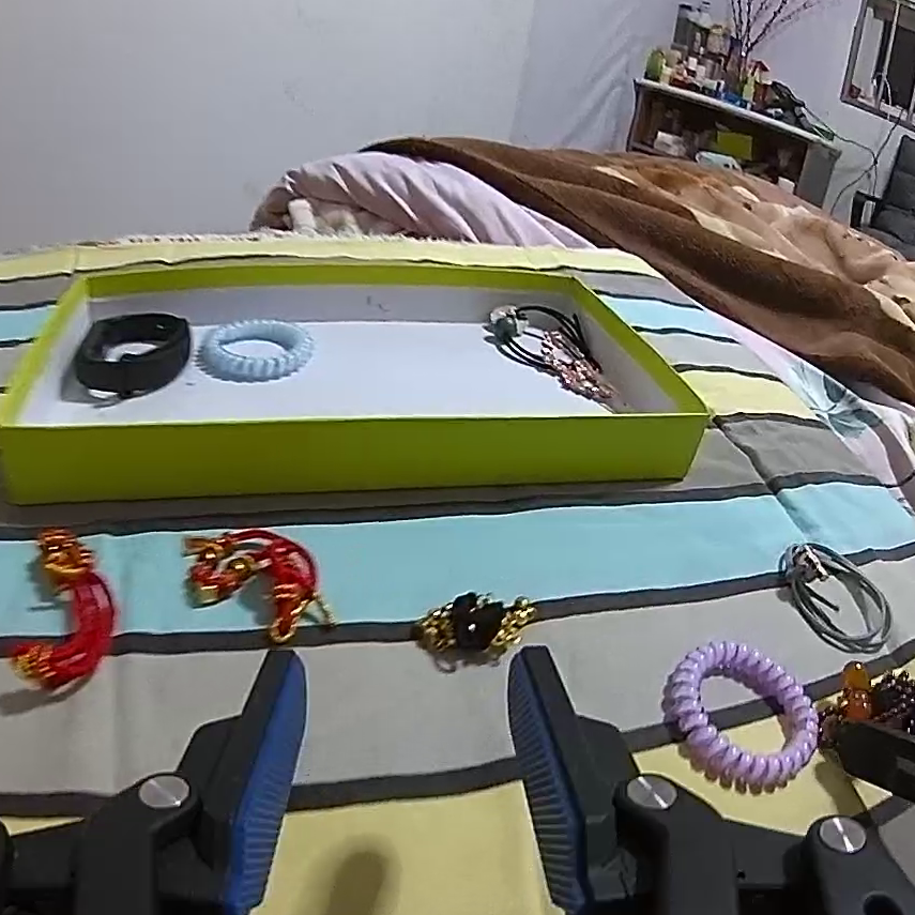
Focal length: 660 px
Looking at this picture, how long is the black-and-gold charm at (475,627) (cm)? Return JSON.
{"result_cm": 3.5}

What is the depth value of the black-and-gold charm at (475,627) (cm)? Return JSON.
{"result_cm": 18.7}

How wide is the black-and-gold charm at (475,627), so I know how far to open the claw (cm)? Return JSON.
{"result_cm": 2.0}

